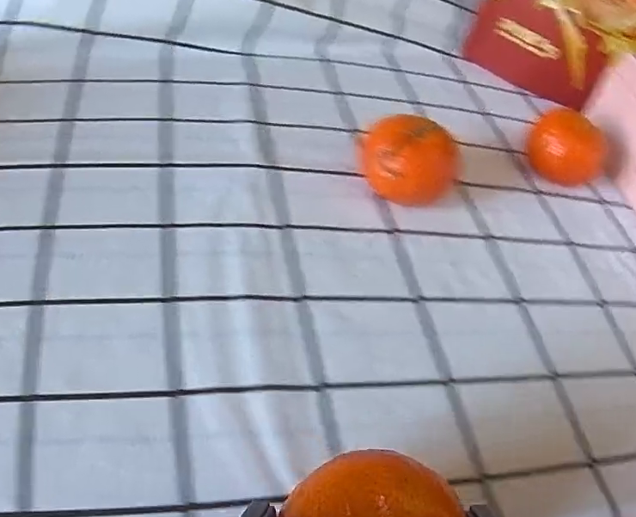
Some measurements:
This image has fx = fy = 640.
Let me know the depth of the spot at 202,45. (in cm)
Answer: The depth is 35.5cm.
Let me know the depth of the spot at 503,206. (in cm)
Answer: The depth is 31.3cm.
Let me know the depth of the spot at 495,257. (in cm)
Answer: The depth is 28.1cm.
Let me know the depth of the spot at 415,230. (in cm)
Answer: The depth is 28.1cm.
